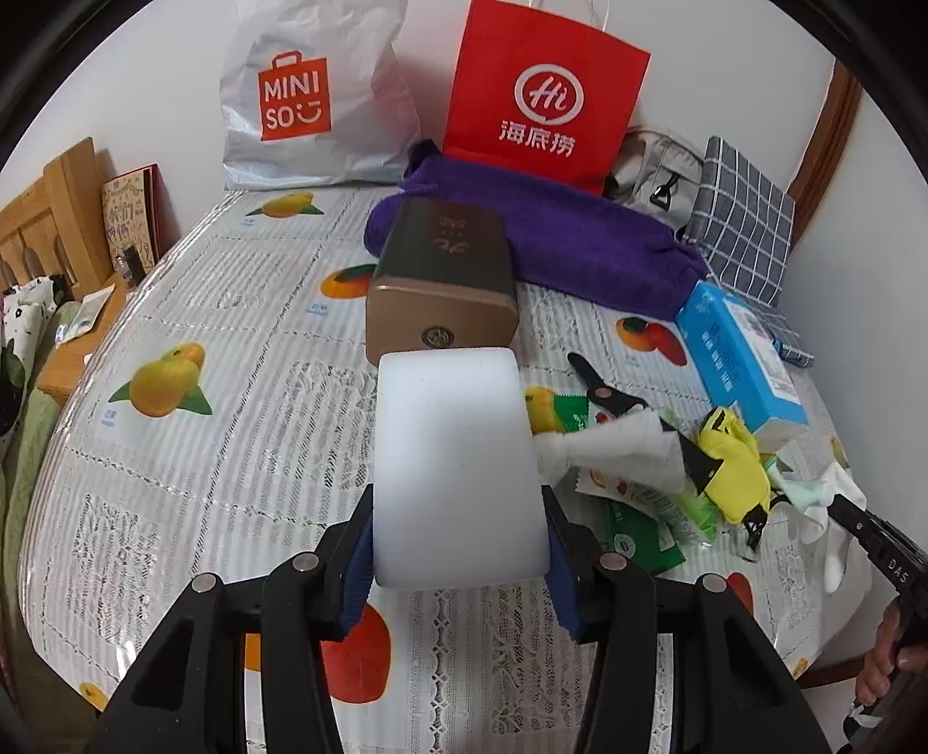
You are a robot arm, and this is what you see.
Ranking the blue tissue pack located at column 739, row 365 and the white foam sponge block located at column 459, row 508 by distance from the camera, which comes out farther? the blue tissue pack
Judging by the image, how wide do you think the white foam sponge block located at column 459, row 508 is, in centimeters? 4.8 centimeters
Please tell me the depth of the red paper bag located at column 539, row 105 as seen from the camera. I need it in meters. 0.306 meters
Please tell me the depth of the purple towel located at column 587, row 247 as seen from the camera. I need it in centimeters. 35.5 centimeters
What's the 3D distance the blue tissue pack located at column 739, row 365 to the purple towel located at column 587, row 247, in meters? 0.213 meters
